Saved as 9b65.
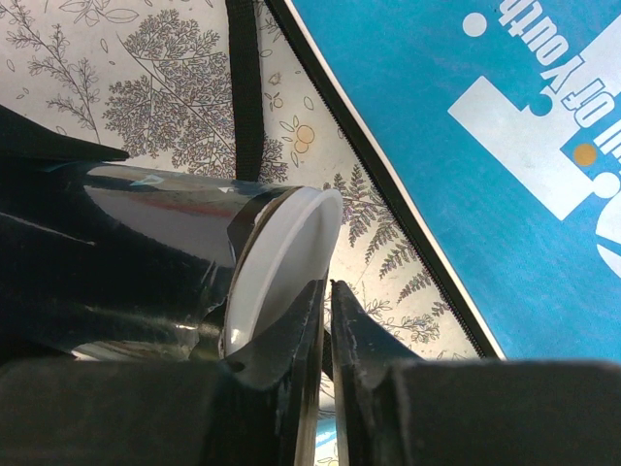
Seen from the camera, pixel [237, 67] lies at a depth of 9.7 inches.
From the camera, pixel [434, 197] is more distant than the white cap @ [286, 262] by 4.0 inches.
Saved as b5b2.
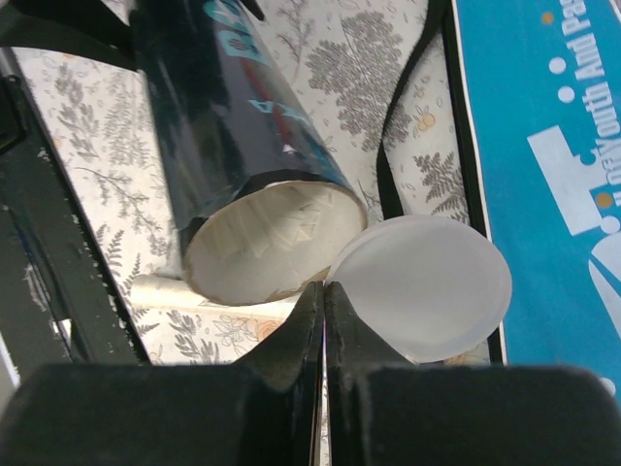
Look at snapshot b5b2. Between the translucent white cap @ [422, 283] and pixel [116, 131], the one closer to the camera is the translucent white cap @ [422, 283].
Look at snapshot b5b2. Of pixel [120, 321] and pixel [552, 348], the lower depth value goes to pixel [552, 348].
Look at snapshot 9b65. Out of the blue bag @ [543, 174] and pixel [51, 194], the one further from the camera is the blue bag @ [543, 174].
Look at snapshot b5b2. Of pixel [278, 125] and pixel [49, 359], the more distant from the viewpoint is pixel [49, 359].
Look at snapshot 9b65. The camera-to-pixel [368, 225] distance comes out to 9.7 inches.
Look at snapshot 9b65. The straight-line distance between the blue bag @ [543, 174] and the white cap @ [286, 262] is 6.5 inches.
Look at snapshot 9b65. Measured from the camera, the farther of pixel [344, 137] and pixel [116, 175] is pixel [344, 137].
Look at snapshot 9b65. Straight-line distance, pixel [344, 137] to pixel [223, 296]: 6.5 inches.
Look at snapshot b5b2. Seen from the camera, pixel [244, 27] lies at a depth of 8.1 inches.
